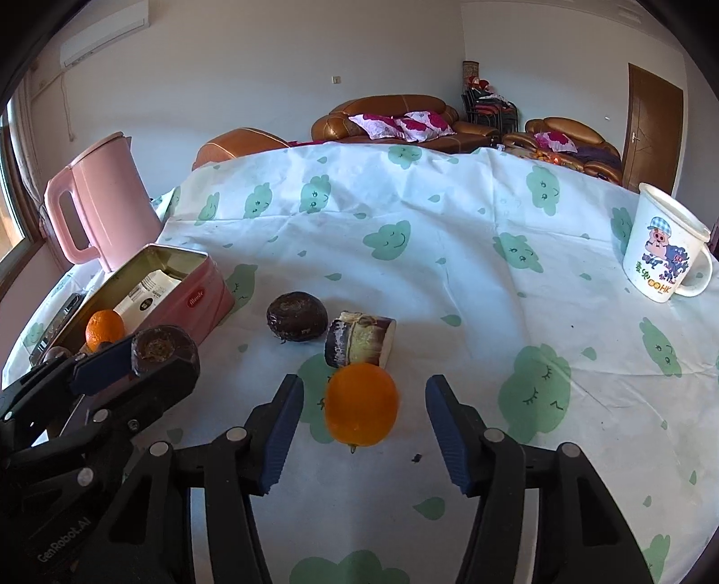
Camera-to-pixel [316, 178] range?
A: 19.8 centimeters
B: 33.0 centimeters
C: 55.0 centimeters
B

Work out how far pixel [410, 411] is from the camera's viewpoint.
A: 7.0 centimeters
B: 13.6 centimeters
B

closer one? pixel [467, 128] / pixel [356, 231]
A: pixel [467, 128]
B: pixel [356, 231]
B

